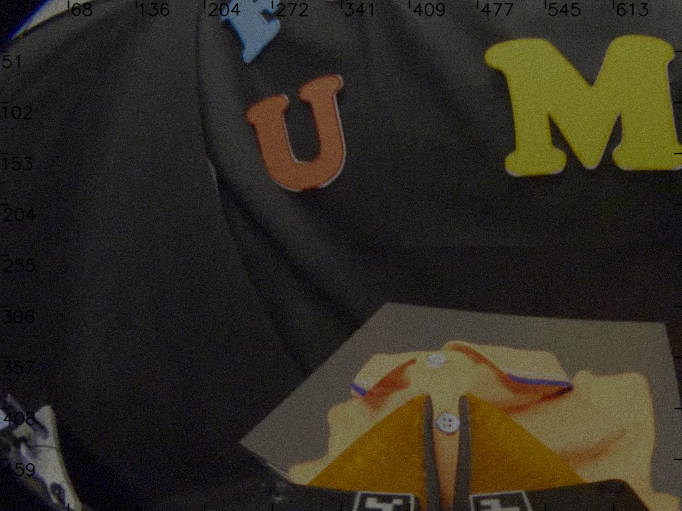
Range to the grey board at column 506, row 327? 36.2 cm
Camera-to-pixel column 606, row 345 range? 27.0 cm
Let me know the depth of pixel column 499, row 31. 44.5 cm
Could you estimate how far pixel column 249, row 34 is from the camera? 70.2 cm
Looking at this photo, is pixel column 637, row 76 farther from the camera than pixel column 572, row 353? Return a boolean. true
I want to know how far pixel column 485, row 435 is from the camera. 9.6 cm
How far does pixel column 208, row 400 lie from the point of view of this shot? 93.5 cm
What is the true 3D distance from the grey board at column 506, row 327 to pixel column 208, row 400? 94.7 cm
